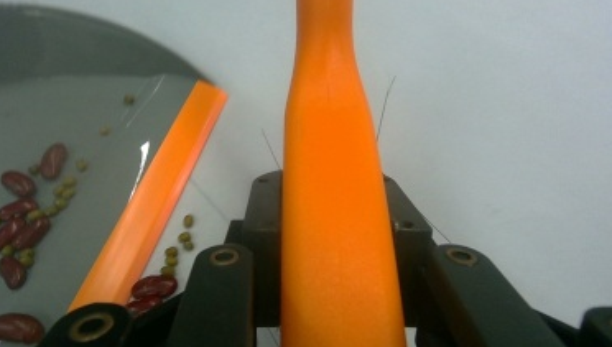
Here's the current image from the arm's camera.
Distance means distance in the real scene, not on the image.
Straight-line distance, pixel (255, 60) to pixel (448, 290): 7 inches.
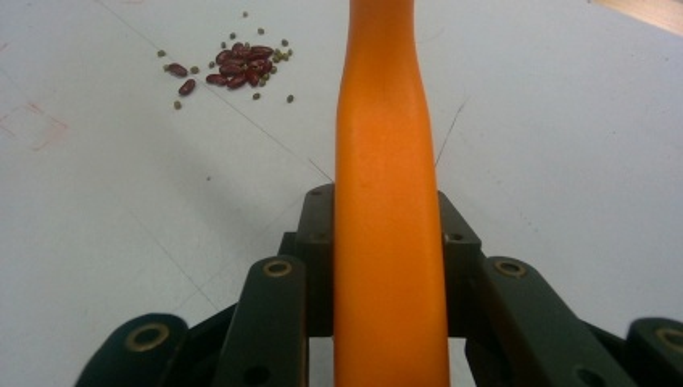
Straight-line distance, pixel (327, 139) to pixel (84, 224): 6 inches.
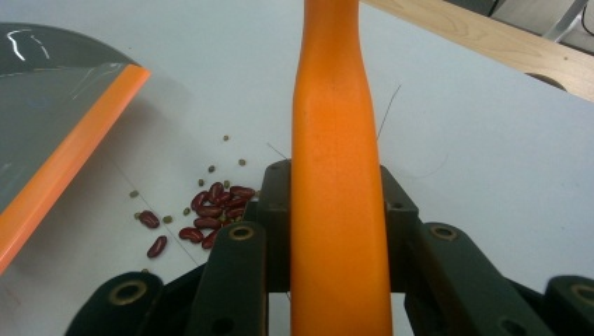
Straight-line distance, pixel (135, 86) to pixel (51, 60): 3 inches.
